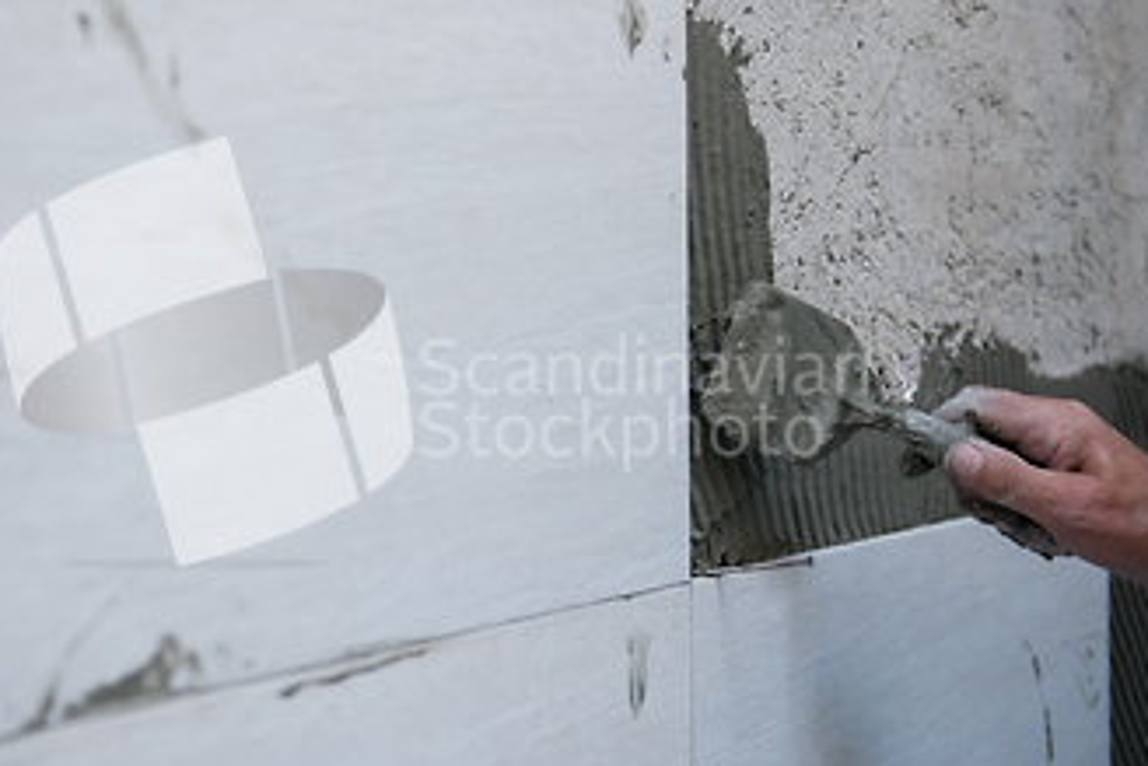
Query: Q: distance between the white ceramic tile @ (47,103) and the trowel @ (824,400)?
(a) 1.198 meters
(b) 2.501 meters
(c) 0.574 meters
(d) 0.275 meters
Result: (c) 0.574 meters
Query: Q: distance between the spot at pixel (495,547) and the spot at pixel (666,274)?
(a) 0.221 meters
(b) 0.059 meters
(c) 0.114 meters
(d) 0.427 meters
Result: (a) 0.221 meters
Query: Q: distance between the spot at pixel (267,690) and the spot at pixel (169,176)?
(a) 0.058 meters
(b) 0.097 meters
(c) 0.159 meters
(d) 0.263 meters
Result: (d) 0.263 meters
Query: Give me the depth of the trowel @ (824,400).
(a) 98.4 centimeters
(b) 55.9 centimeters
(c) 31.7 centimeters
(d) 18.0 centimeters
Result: (a) 98.4 centimeters
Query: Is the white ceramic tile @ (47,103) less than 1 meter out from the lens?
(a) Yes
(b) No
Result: (a) Yes
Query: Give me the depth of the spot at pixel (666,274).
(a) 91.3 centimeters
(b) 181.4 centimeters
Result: (a) 91.3 centimeters
